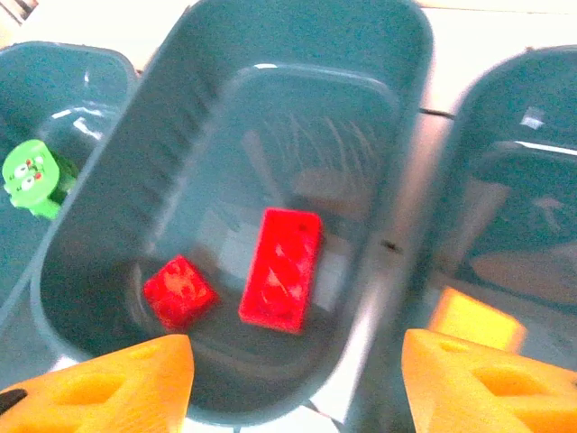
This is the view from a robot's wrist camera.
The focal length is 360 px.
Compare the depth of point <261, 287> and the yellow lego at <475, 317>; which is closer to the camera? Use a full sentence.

From the camera's viewpoint, the closer of point <261, 287> and the yellow lego at <475, 317> is the yellow lego at <475, 317>.

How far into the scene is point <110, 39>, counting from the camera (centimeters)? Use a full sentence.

Relative to the camera, point <110, 39> sits at a depth of 35.4 cm.

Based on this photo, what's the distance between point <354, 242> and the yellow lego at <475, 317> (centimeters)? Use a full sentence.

The vector from point <354, 242> to the yellow lego at <475, 317> has a length of 7.8 cm.

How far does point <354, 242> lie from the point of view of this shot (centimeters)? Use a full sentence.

The distance between the lens and point <354, 242> is 21.3 cm.

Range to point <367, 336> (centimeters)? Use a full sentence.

Point <367, 336> lies at roughly 19.5 cm from the camera.

